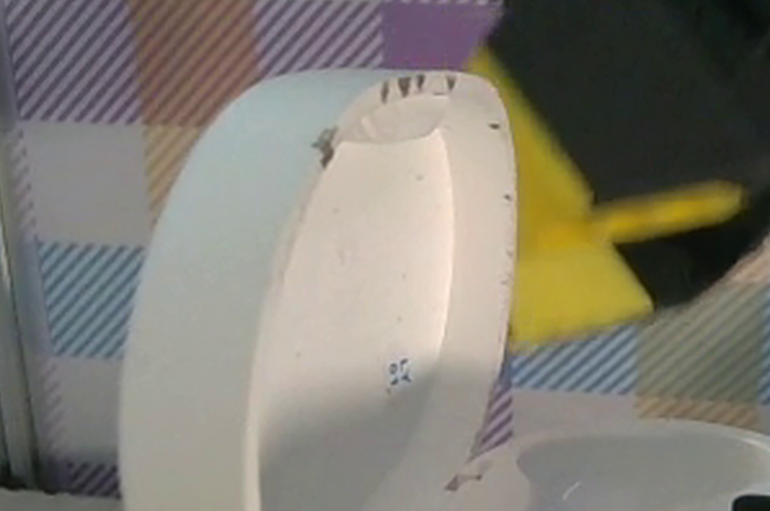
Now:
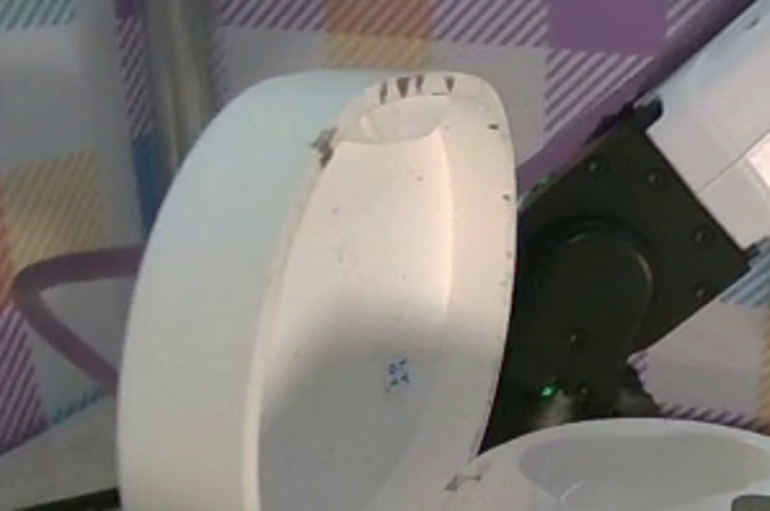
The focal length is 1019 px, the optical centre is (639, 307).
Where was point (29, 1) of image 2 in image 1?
out of view
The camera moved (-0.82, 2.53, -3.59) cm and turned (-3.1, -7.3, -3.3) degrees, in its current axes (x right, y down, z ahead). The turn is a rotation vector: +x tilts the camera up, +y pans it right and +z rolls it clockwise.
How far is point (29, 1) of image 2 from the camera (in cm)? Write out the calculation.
Same point in image 1: out of view, so can't triangulate
Depth by eye ≈ 66.3 cm
